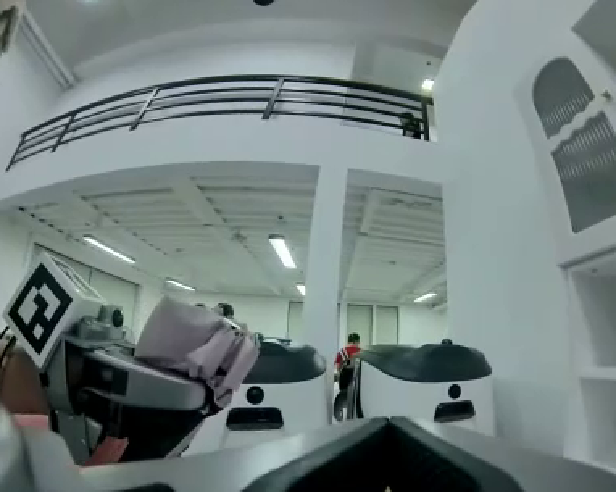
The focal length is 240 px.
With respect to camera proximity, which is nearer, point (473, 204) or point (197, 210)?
point (473, 204)

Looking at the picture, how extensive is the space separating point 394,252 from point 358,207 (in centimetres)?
123.2

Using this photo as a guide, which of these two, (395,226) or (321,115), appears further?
(395,226)

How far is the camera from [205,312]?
0.647 ft

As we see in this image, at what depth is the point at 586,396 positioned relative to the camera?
221mm

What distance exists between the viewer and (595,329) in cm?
27.0

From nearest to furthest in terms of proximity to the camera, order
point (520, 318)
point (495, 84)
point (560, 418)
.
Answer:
point (560, 418) → point (520, 318) → point (495, 84)

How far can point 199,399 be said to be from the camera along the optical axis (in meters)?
0.175

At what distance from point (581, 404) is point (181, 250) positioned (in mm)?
4622

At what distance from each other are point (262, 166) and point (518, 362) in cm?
200.6

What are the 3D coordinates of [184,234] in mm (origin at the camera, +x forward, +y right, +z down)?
(3557, -1743, -199)

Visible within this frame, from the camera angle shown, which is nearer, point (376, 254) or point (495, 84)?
point (495, 84)

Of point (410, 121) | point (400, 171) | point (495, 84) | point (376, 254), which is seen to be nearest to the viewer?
point (495, 84)

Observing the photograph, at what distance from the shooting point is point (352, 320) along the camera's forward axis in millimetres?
4563

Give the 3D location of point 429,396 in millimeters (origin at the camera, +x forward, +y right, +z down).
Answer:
(595, 360, 466)

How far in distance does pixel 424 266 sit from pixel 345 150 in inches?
101.55

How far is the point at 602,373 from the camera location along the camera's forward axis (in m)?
0.195

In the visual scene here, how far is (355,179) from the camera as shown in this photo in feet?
6.201

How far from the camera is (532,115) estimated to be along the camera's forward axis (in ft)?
1.606

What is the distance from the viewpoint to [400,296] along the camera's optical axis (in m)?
4.527

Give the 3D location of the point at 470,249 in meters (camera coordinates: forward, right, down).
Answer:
(1.199, 0.912, -0.016)

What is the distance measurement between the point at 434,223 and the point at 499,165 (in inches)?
63.86

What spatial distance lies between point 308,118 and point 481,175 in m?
1.607
